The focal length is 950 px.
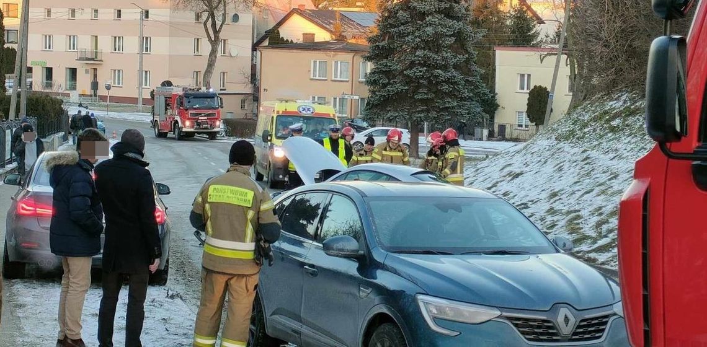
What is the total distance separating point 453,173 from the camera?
44.7 ft

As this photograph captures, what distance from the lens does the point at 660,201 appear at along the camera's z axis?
373 cm

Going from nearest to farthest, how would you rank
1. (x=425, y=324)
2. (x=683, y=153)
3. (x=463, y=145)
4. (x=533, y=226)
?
(x=683, y=153) → (x=425, y=324) → (x=533, y=226) → (x=463, y=145)

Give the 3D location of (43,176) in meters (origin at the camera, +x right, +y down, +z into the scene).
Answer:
(-3.52, 0.04, 10.79)

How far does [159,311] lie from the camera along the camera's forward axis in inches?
370

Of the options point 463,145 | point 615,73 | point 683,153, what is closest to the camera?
point 683,153

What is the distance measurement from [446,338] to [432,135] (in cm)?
1028

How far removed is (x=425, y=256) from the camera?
6.39 m

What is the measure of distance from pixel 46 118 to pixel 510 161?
26904 millimetres

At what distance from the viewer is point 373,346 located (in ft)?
20.1

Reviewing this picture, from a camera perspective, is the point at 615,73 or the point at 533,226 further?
the point at 615,73

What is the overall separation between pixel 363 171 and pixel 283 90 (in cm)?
6278

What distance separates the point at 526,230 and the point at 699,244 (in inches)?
139

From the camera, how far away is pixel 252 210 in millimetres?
6629

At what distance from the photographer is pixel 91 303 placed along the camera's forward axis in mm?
9672

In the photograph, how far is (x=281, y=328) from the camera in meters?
7.36

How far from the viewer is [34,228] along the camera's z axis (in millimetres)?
10219

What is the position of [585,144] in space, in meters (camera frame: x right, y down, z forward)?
(4.67, -0.59, 19.14)

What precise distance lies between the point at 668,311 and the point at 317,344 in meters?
3.58

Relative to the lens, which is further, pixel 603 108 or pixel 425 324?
pixel 603 108

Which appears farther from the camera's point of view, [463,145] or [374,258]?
[463,145]

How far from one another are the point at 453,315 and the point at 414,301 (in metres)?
0.26

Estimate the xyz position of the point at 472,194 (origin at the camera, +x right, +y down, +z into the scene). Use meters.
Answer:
(0.92, 0.16, 7.32)
